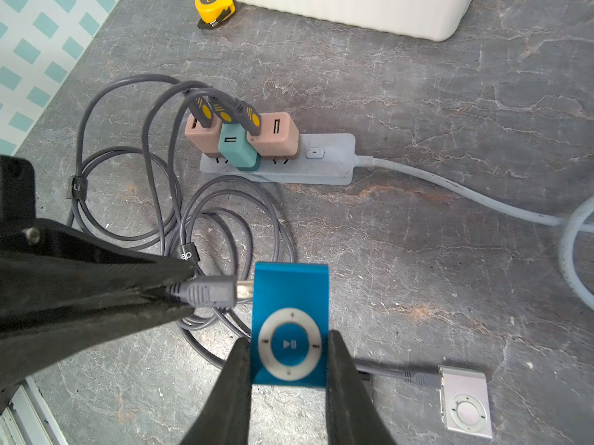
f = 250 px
the spot at (191, 325) z-depth: 26.7 cm.
the desk located at (432, 269) z-depth: 23.1 cm.
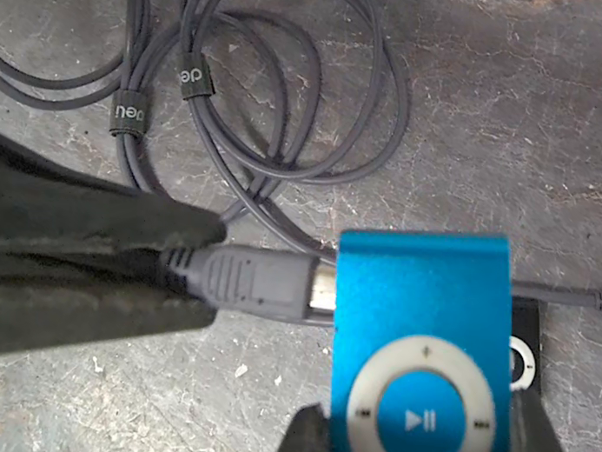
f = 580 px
the spot at (300, 237) z-depth: 30.9 cm.
the spot at (168, 238) z-depth: 10.5 cm.
